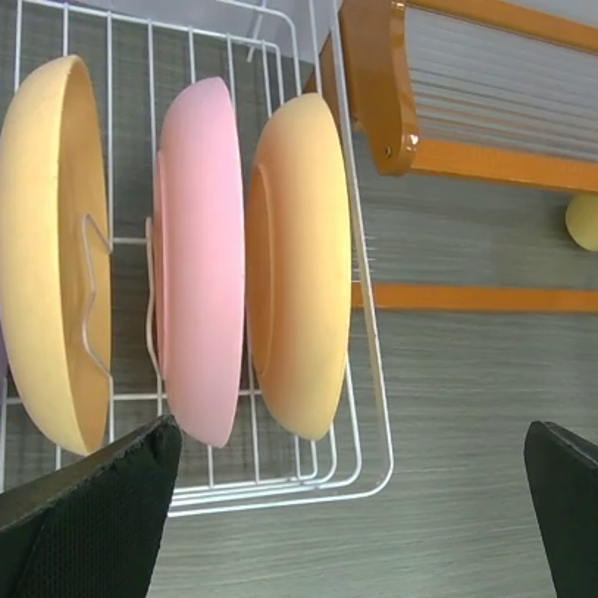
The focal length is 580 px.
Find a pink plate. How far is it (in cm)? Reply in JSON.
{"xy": [200, 250], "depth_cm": 23.4}
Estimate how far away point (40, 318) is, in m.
0.21
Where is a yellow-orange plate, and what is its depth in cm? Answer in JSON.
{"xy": [46, 250], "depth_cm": 20.7}
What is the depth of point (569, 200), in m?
0.60
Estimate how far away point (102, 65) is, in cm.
43.4
